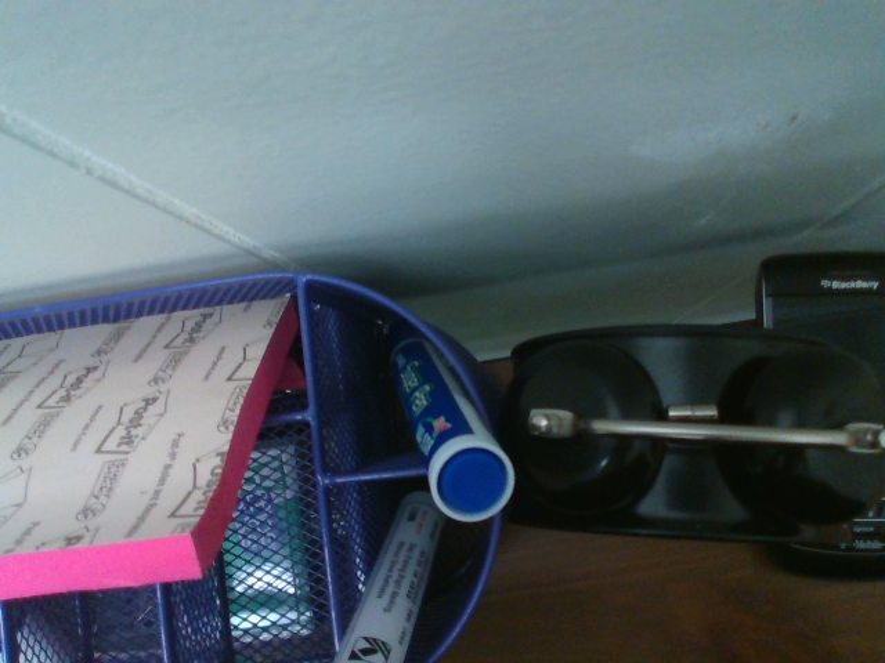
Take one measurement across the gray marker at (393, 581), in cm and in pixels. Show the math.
Physical span ≈ 1.4 cm
Opposite edges: (372, 573), (423, 594)
Span in the image = √((423 − 372)² + (594 − 573)²) = 55 px
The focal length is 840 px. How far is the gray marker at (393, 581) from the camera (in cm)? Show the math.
Distance from the camera = focal length × physical span ÷ span in the image = 840 × 1.4 ÷ 55 = 21.4 cm
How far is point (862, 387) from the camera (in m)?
0.181
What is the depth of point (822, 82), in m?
0.149
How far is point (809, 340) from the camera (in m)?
0.195
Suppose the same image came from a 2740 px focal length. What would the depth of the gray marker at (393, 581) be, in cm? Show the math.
Distance from the camera = focal length × physical span ÷ span in the image = 2740 × 1.4 ÷ 55 = 69.7 cm
